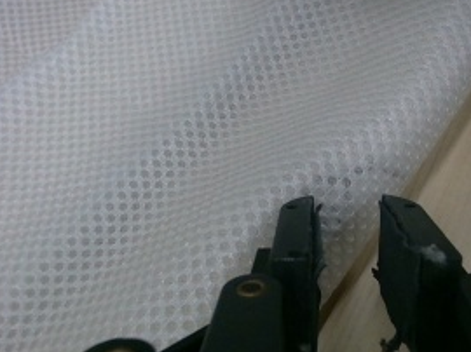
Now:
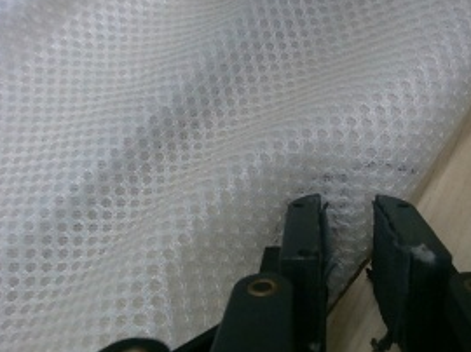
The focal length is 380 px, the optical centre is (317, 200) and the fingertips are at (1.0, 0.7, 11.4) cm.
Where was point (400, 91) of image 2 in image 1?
[391, 107]
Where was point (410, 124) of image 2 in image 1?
[402, 134]
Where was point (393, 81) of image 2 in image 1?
[384, 98]
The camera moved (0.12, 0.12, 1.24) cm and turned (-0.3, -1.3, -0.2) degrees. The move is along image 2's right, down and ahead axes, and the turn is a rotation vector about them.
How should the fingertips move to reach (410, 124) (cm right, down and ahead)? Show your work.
Same point in image 1: (402, 134)
Lens distortion: small
Corrected for the turn = (402, 134) rotated by (0.3, 1.3, 0.2) degrees = (411, 132)
Parallax in y = 132 - 124 = 8 px, too small to triangulate
Depth ≈ 10.4 cm
Right of the camera = (x - centre x) * depth / focal length = (410 - 317) * 10.4 / 380 = 2.5 cm
Down from the camera = (y - centre y) * depth / focal length = (124 - 200) * 10.4 / 380 = -2.1 cm
From the fingertips = (right, down, depth) - fingertips = (2.5, -2.1, 10.4) - (1.0, 0.7, 11.4) = (1.5, -2.8, -1.0) cm
If I closed now, would that point be between the fingertips? no
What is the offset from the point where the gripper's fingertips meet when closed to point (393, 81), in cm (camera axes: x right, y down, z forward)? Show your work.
Same point in image 1: (384, 98)
Lens distortion: small
Corrected for the turn = (384, 98) rotated by (0.3, 1.3, 0.2) degrees = (393, 96)
Parallax in y = 96 - 81 = 15 px
Pixels from centre = 96 - 200 = -104 px
Depth = (focal length * move down - pixels from centre * move ahead) / parallax = (380 * 0.12 - (-104) * 1.24) / 15 = (45.6 - (-128.96)) / 15 = 174.56 / 15 = 11.6 cm
Right of the camera = (x - centre x) * depth / focal length = (393 - 317) * 11.6 / 380 = 2.3 cm
Down from the camera = (y - centre y) * depth / focal length = (81 - 200) * 11.6 / 380 = -3.6 cm
From the fingertips = (right, down, depth) - fingertips = (2.3, -3.6, 11.6) - (1.0, 0.7, 11.4) = (1.3, -4.3, 0.2) cm
If I closed now, would that point be between the fingertips? no
